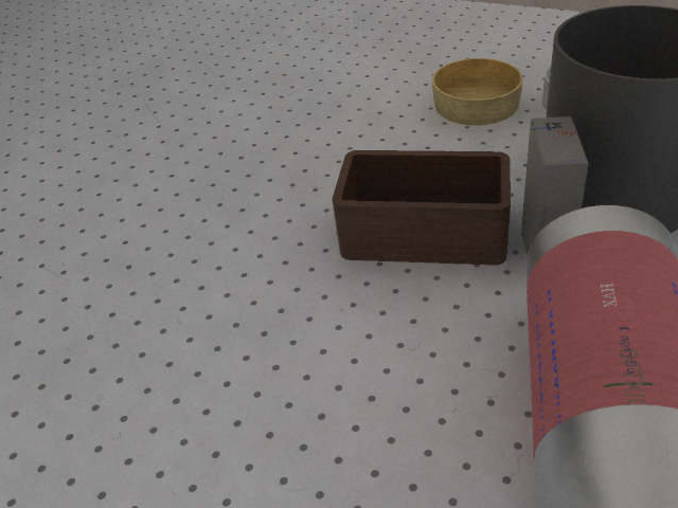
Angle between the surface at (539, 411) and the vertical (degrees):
15
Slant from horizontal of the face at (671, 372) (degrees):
17
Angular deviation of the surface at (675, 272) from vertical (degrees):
45
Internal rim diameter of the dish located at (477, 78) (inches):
2.1
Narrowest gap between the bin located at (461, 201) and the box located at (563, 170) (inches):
0.3
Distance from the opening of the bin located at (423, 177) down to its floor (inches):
1.1
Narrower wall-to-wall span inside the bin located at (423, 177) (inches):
1.5
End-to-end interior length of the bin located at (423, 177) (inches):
2.8
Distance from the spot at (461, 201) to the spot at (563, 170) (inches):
3.3
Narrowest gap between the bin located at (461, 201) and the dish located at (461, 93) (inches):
3.1
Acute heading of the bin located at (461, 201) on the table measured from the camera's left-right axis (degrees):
10
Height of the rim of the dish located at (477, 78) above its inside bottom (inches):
0.5
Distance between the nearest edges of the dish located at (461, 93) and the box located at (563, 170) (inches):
3.9
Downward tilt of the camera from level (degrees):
41
